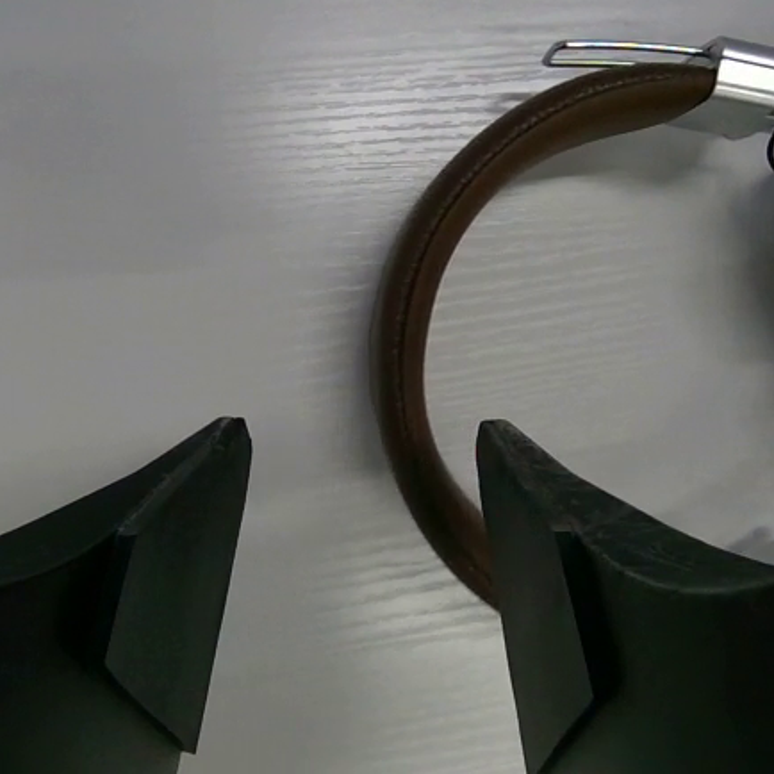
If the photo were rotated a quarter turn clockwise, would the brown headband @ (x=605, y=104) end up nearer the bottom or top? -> bottom
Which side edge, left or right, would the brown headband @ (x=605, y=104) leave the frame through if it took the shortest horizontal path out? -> right
